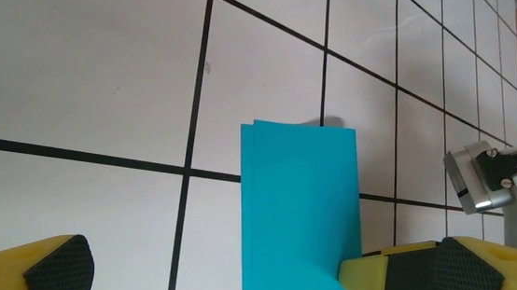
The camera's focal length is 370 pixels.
(1) How far away along the pointing direction is the blue paper at 300,202 from the gripper fingertips in mm? Reply in plain English.
Solution: Approximately 116 millimeters.
